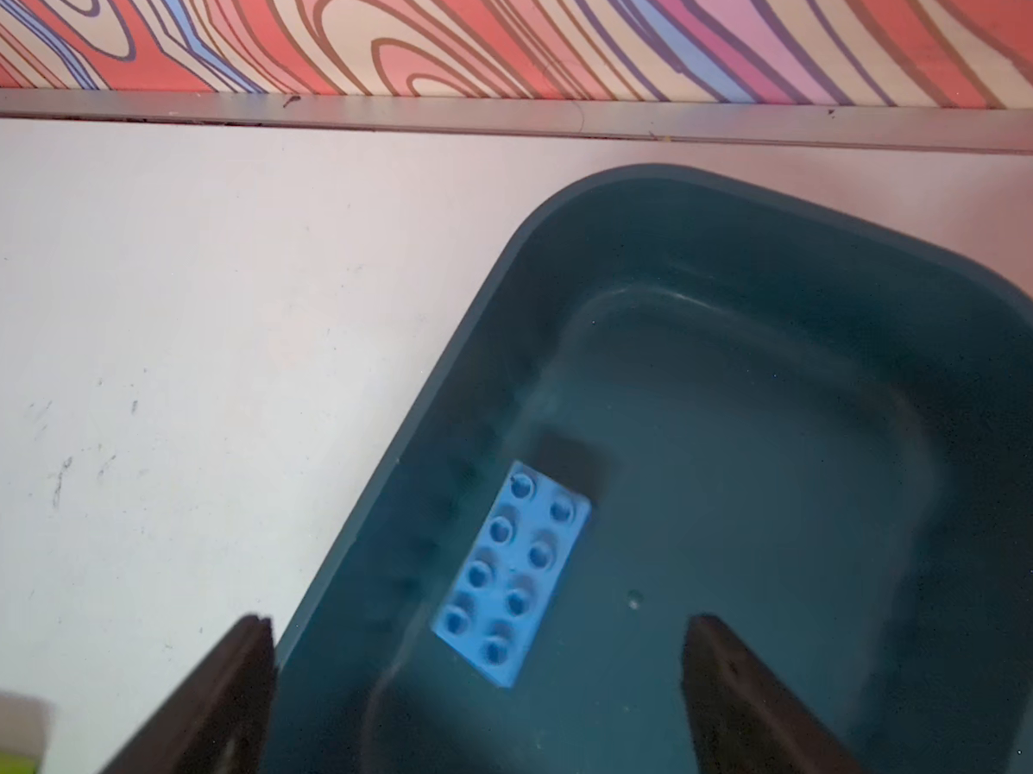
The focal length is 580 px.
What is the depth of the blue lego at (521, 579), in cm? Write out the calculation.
Real size ≈ 3.1 cm
Edge pixels: (468, 553), (551, 595)
Apparent size = √((551 − 468)² + (595 − 553)²) = 93 px
Depth = focal length × real size ÷ apparent size = 580 × 3.1 ÷ 93 = 19.3 cm
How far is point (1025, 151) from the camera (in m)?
0.244
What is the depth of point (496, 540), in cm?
20.5
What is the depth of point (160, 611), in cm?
25.8
